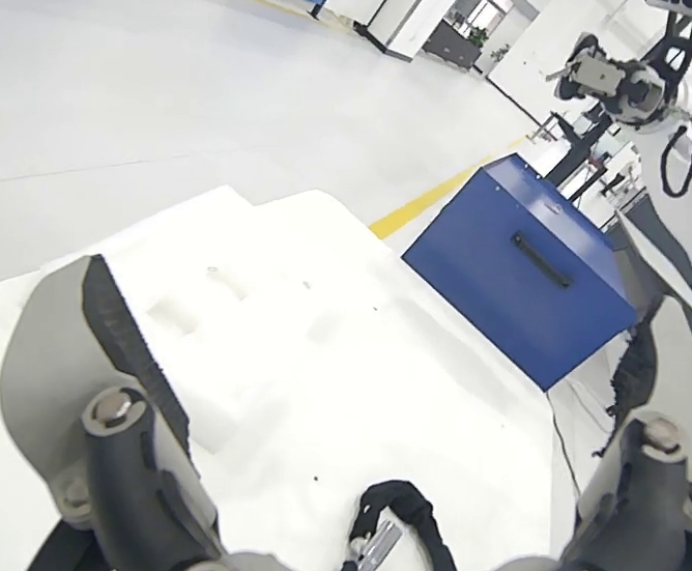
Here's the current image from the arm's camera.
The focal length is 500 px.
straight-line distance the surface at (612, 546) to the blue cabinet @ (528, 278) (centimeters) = 89.7
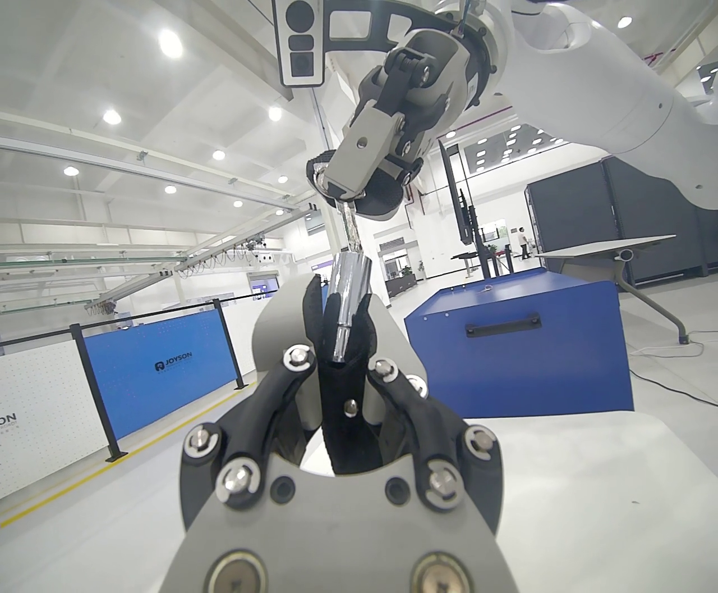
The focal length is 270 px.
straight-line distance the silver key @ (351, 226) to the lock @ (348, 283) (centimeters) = 4.2
